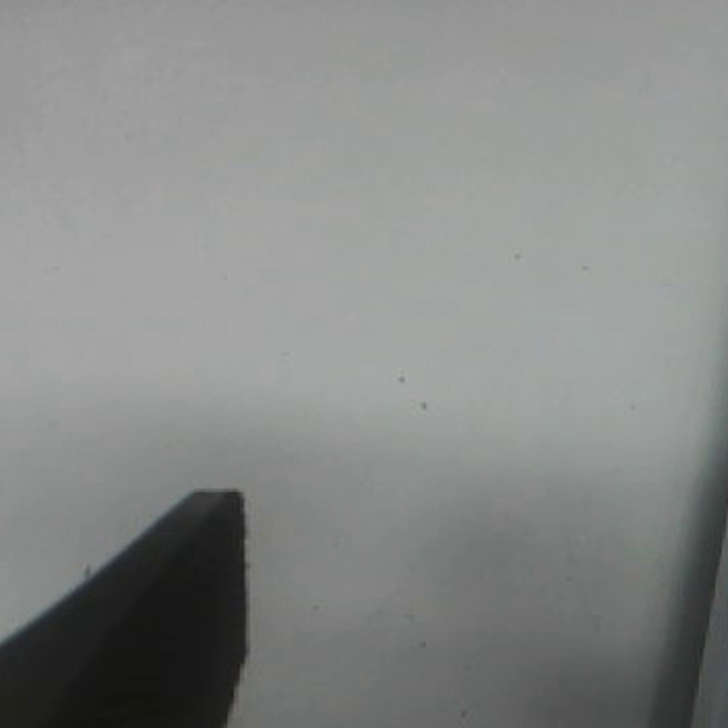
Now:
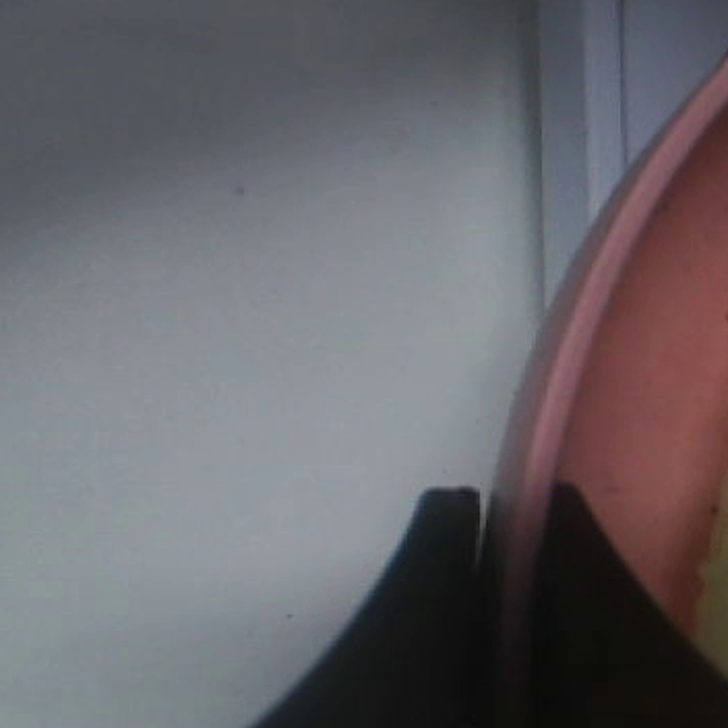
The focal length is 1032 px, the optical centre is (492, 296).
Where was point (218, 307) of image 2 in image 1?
out of view
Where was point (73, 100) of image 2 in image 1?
out of view
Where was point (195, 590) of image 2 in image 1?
[453, 195]
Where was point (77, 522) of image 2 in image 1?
[357, 102]
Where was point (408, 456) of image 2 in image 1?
[659, 119]
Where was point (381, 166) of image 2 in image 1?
out of view
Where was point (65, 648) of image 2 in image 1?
[332, 219]
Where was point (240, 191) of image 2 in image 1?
out of view
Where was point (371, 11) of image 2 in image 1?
out of view
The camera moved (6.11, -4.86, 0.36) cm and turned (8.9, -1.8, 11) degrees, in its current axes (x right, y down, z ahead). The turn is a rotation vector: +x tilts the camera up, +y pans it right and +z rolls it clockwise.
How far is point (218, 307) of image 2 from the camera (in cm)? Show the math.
Same point in image 1: out of view, so can't triangulate
Depth by eye ≈ 23.4 cm
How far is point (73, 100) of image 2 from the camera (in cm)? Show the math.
Same point in image 1: out of view, so can't triangulate
Depth by eye ≈ 23.1 cm
